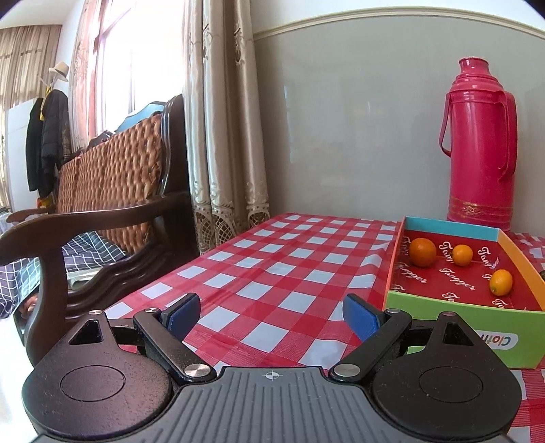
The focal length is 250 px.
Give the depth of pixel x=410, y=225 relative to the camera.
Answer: 34.3 cm.
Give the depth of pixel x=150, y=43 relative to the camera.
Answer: 90.4 cm.
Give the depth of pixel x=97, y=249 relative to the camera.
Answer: 77.2 cm.
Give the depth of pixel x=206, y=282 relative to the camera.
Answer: 31.4 cm.
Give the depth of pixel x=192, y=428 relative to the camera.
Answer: 3.9 cm.
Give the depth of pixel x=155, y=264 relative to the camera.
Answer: 66.7 cm.
